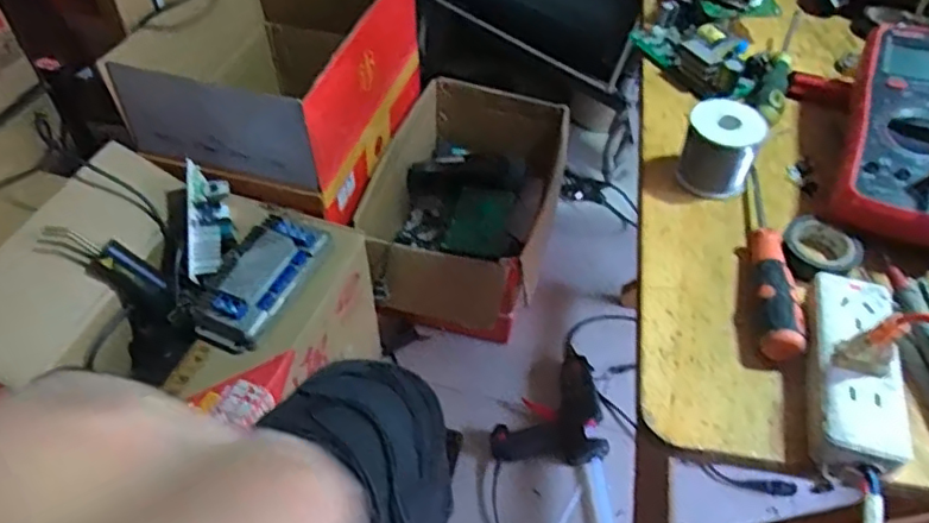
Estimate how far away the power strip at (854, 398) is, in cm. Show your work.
Edge pixels: (830, 273), (837, 472)
Physical size ≈ 11.4 cm
Size in pixels = √((837 − 830)² + (472 − 273)²) = 199 px
Focal length ≈ 680 px
Depth = focal length × physical size ÷ size in pixels = 680 × 11.4 ÷ 199 = 39.0 cm
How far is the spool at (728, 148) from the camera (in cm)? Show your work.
Edge pixels: (738, 101), (696, 196)
Physical size ≈ 7.7 cm
Size in pixels = √((738 − 696)² + (196 − 101)²) = 104 px
Depth = focal length × physical size ÷ size in pixels = 680 × 7.7 ÷ 104 = 50.3 cm
